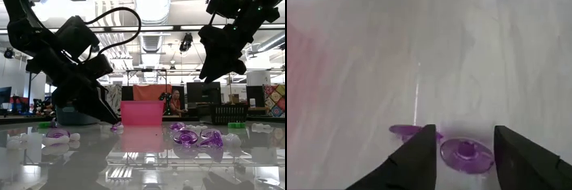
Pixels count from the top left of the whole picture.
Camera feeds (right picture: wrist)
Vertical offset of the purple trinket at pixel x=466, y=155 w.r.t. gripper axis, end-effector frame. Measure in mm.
Go 12 mm down.
